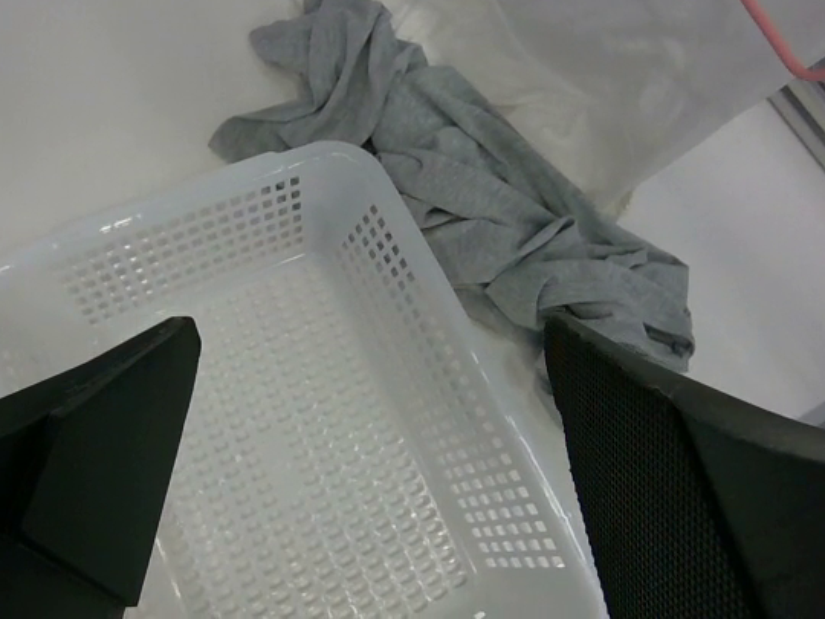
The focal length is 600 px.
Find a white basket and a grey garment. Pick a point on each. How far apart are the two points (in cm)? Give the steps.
White basket: at (356, 477), depth ≈ 41.9 cm
Grey garment: at (526, 251), depth ≈ 44.7 cm
Offset in the image plane ≈ 20.3 cm
Depth offset = 44.7 - 41.9 = 2.8 cm
Distance = sqrt(offset in the image plane^2 + depth offset^2) = sqrt(20.3^2 + 2.8^2) = 20.5 cm
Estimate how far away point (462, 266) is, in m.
0.451
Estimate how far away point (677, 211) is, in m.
0.551
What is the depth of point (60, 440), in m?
0.086
